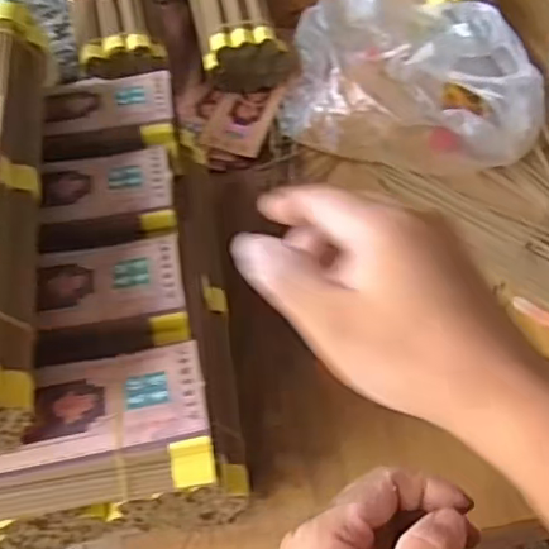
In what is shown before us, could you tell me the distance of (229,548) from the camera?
18.05 inches

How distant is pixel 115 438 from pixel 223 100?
1.448 feet

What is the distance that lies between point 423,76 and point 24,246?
1.321 feet

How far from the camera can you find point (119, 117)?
21.00 inches

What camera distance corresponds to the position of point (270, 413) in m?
0.523

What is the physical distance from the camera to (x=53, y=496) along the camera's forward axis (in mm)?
379

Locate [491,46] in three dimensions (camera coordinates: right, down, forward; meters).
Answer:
(0.210, -0.221, 0.701)

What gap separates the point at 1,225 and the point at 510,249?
15.50 inches

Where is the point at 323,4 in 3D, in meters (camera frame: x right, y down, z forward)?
(0.047, -0.258, 0.700)

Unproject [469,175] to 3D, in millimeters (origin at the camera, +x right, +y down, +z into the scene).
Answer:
(176, -90, 650)

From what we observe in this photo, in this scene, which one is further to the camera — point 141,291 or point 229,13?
point 229,13

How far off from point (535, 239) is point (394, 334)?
349mm

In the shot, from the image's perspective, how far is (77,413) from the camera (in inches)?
15.03

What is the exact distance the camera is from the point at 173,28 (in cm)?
82.2

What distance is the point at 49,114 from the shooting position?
0.531m

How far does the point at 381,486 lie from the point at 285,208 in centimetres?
14.3

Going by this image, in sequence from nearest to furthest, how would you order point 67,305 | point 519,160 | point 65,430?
point 65,430, point 67,305, point 519,160

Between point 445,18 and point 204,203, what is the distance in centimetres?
32.5

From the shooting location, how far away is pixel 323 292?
1.024 feet

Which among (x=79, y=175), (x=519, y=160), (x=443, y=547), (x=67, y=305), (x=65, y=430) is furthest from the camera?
(x=519, y=160)

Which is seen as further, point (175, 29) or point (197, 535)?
point (175, 29)

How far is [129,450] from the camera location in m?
0.375

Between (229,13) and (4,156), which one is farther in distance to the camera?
(229,13)
